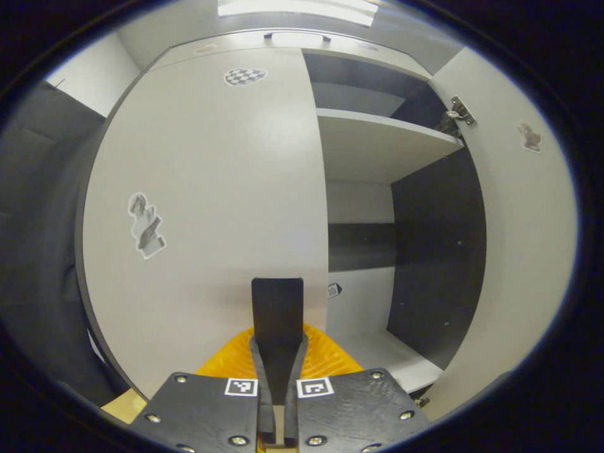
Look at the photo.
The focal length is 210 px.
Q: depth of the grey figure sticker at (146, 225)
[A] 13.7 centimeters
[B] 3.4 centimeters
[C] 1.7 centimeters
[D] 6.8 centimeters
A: [A] 13.7 centimeters
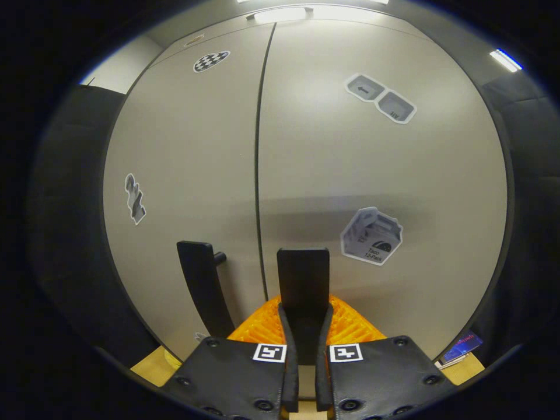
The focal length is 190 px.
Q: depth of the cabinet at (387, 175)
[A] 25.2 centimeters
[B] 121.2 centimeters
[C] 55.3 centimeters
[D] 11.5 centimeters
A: [D] 11.5 centimeters
